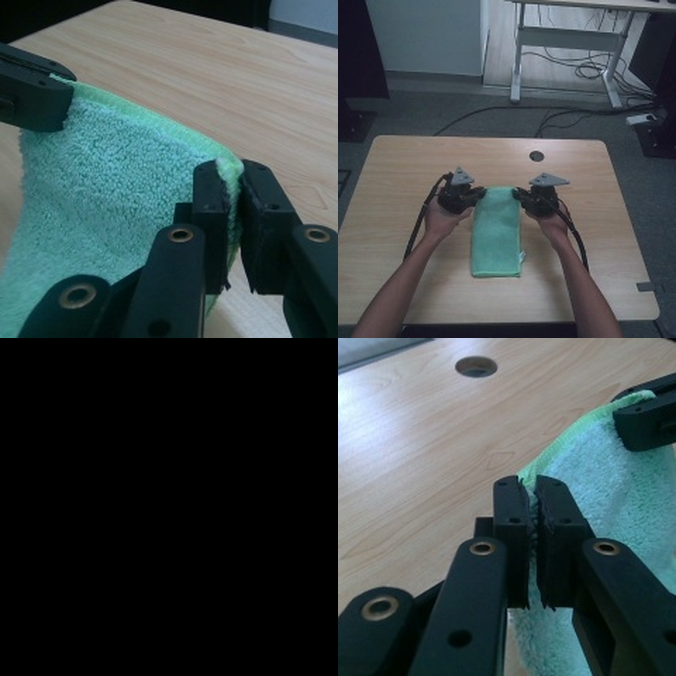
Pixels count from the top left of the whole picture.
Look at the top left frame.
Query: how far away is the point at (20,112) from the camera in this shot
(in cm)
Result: Somewhere near 11.1 centimeters.
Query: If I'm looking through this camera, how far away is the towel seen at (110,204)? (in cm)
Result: About 11.2 centimeters.
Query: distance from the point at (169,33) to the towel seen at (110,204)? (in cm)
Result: Straight line: 36.7 centimeters.
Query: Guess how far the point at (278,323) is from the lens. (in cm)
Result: 15.1 centimeters from the camera.
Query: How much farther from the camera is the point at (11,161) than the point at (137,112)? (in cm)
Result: Around 16.4 centimeters, I think.
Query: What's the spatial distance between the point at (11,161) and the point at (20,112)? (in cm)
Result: Around 18.5 centimeters.
